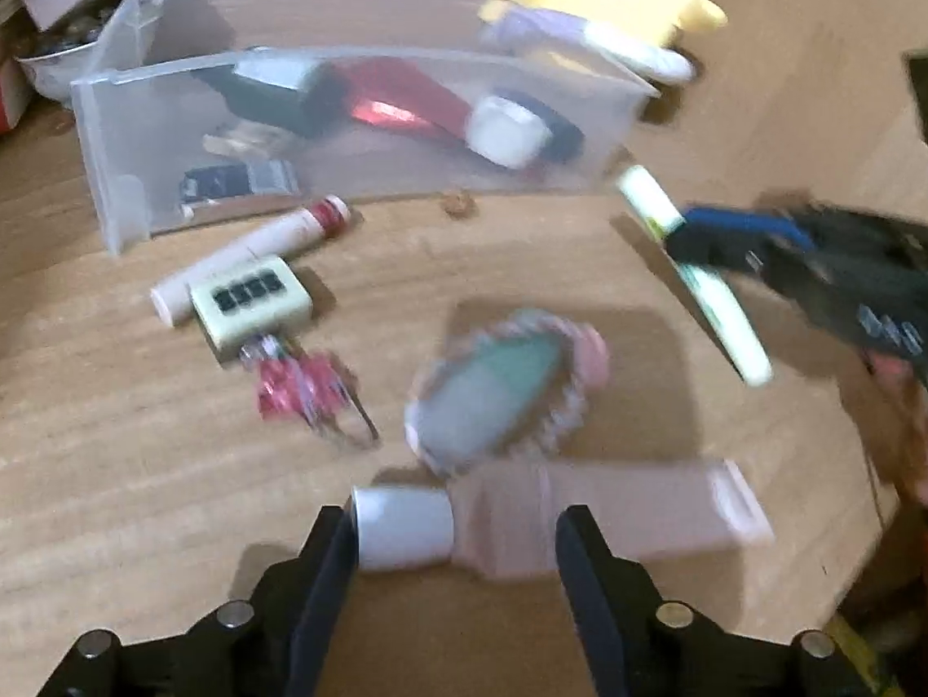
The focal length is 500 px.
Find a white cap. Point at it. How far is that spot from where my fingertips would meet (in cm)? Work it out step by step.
Where the fingertips would meet: at (454, 522), depth ≈ 13.1 cm
White cap: at (404, 526), depth ≈ 12.2 cm
Forward = object depth − fingertip depth = 12.2 − 13.1 = -0.9 cm
Right of the fingertips ≈ -1.2 cm
Down from the fingertips ≈ -0.1 cm
Straight-line distance = √(forward² + right² + down²) = √((-0.9)² + (-1.2)² + (-0.1)²) = 1.5 cm
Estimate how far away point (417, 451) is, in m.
0.145
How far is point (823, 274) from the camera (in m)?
0.123
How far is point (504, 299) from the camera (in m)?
0.196
